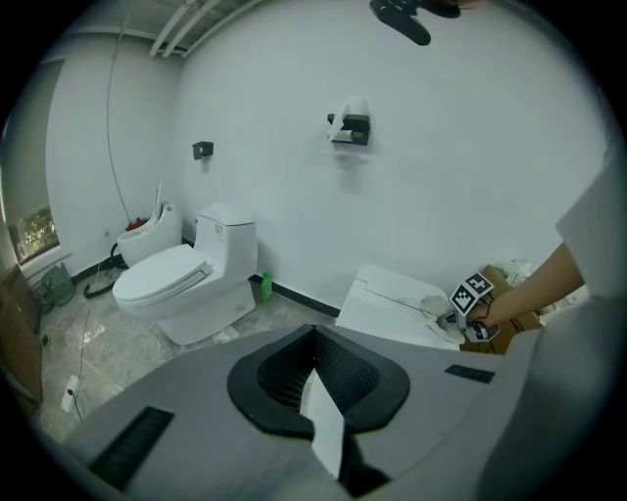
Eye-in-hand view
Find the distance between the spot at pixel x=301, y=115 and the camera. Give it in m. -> 0.605m
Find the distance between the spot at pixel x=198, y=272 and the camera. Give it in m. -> 0.541m
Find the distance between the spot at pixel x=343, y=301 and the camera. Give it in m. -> 0.903m
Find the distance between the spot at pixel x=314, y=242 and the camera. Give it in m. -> 0.833m
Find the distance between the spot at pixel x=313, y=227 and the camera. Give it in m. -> 0.805m
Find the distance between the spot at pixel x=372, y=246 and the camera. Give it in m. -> 0.711m
